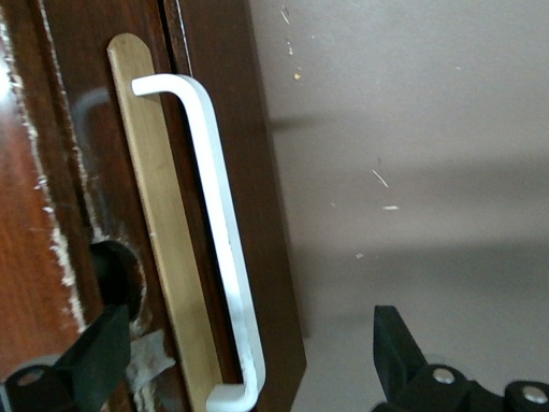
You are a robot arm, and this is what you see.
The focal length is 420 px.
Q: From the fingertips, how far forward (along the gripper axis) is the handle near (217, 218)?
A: 0.020 m
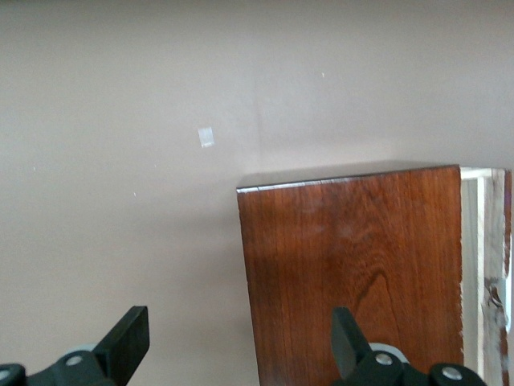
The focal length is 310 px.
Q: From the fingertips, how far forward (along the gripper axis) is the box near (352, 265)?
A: 0.198 m
